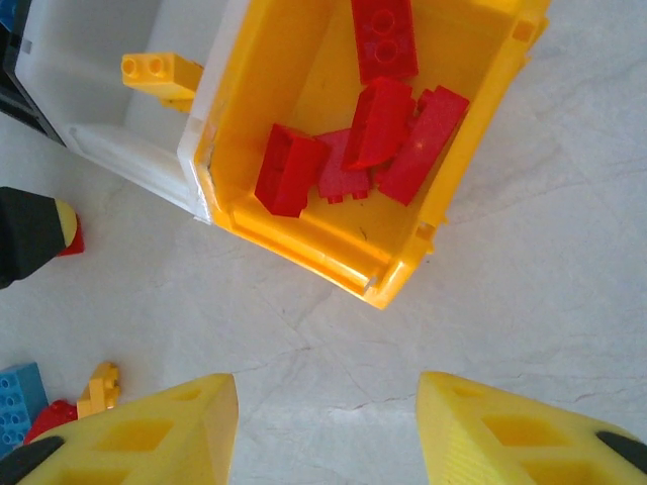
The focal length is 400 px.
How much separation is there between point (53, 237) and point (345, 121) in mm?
216

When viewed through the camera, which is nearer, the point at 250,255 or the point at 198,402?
the point at 198,402

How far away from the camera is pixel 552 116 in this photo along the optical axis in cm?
22.5

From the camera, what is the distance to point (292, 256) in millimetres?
236

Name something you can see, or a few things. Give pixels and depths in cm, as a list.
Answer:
- white bin (101, 40): 25.3 cm
- yellow brick (162, 73): 20.1 cm
- yellow-orange bin (303, 243): 22.9 cm

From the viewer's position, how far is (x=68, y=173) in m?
0.315

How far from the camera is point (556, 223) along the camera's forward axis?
231 mm

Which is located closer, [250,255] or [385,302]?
[385,302]

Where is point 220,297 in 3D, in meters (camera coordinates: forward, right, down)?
(0.294, -0.072, 0.040)

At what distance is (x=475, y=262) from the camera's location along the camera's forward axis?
0.245 metres

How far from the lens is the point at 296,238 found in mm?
229

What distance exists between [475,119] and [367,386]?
0.616 feet

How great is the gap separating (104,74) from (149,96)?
31mm

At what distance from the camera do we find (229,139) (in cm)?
20.6

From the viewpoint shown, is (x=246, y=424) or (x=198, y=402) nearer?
(x=198, y=402)

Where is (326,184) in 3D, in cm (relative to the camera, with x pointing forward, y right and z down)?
(24.6, 0.4, -3.7)

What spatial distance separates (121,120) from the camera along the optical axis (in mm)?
293

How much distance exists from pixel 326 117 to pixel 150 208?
0.150m
